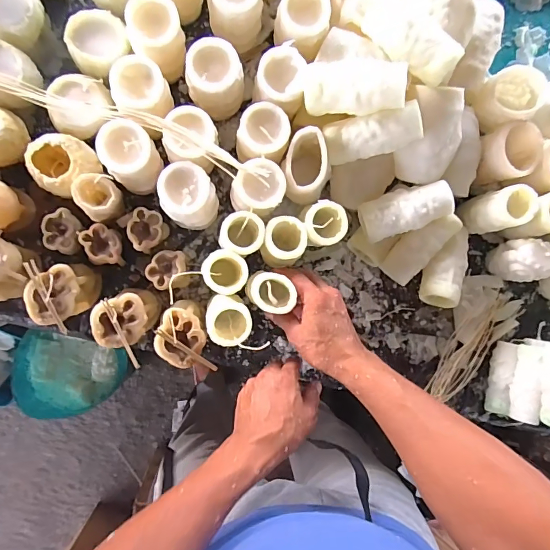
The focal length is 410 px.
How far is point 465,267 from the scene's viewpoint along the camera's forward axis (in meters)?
0.561

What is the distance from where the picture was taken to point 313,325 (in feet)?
1.530

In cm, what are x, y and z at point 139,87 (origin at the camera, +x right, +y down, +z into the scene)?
(-15.4, -21.2, 46.4)

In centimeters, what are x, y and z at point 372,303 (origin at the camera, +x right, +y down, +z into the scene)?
(14.0, 4.1, 58.9)

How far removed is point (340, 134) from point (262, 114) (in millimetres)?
96

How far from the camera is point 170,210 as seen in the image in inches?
18.73

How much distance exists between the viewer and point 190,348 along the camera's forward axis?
49.7 centimetres

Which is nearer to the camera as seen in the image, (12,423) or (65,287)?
(65,287)

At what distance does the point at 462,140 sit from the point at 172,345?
447 millimetres

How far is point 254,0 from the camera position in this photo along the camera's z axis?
0.479m

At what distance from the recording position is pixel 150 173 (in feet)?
1.645

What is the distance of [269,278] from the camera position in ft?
1.576

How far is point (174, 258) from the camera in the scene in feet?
1.669

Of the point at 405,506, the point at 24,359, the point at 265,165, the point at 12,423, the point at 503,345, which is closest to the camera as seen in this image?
the point at 265,165

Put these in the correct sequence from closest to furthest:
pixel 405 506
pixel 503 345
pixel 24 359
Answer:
1. pixel 405 506
2. pixel 503 345
3. pixel 24 359

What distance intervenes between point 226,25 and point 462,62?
0.302 meters

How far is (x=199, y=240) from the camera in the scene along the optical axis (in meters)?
0.572

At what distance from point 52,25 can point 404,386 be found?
62.3 cm

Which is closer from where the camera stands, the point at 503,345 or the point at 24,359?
the point at 503,345

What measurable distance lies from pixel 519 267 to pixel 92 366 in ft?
3.044

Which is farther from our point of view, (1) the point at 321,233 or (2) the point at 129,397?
(2) the point at 129,397

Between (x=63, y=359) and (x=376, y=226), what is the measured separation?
2.751 ft

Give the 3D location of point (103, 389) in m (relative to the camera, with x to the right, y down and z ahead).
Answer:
(-0.414, 0.278, 0.990)
